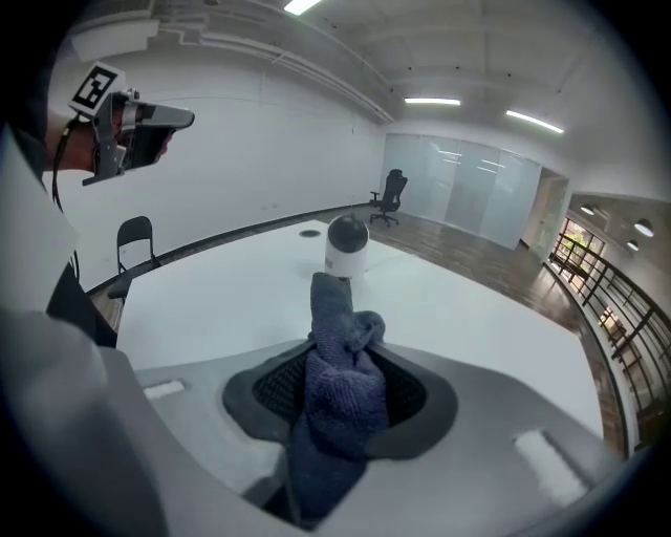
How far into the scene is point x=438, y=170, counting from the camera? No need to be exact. roughly 3.2 meters
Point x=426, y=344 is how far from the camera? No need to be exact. roughly 0.2 meters
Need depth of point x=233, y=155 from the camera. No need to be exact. roughly 1.8 meters
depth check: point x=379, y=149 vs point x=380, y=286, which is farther point x=379, y=149
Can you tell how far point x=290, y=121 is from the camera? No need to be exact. roughly 2.1 meters
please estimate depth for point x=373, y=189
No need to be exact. roughly 4.4 meters
